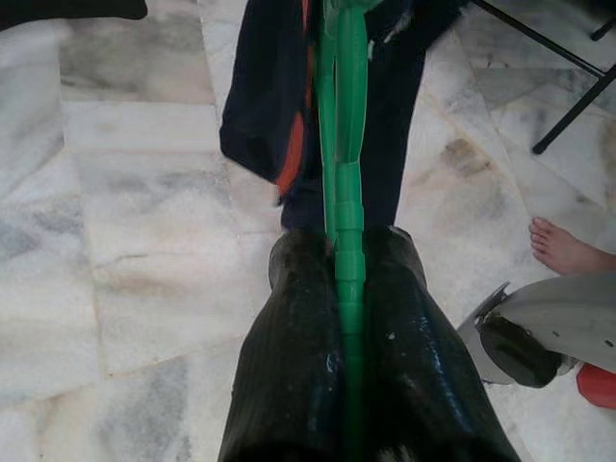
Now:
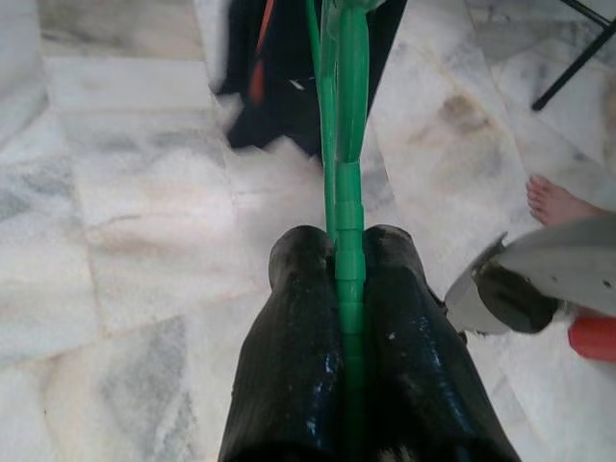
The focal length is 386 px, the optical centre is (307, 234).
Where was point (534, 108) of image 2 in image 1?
[535, 151]
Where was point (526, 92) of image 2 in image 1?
[526, 136]
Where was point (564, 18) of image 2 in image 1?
[561, 66]
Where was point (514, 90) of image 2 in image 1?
[514, 134]
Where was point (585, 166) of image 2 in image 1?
[587, 209]
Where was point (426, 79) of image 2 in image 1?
[429, 123]
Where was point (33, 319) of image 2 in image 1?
[35, 357]
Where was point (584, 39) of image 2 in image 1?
[582, 86]
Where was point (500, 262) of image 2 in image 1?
[503, 313]
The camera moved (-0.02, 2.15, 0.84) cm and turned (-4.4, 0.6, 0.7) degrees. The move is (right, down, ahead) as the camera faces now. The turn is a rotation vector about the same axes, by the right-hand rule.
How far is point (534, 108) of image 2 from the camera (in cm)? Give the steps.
Match in image 1: (535, 151)
Lens distortion: small
Without the rotation = (535, 151) rotated by (4.4, -0.6, -0.7) degrees = (533, 117)
Shift in y = 117 - 108 = 9 px, too small to triangulate
Depth by eye ≈ 89.3 cm
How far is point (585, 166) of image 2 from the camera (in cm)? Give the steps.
Match in image 1: (587, 209)
Lens distortion: small
Without the rotation = (587, 209) rotated by (4.4, -0.6, -0.7) degrees = (583, 176)
Shift in y = 176 - 166 = 10 px
Pixels from centre = 176 - 234 = -58 px
Depth = (focal length * move down - pixels from centre * move ahead) / shift = (386 * 2.15 - (-58) * 0.84) / 10 = (829.9 - (-48.72)) / 10 = 878.62 / 10 = 87.9 cm
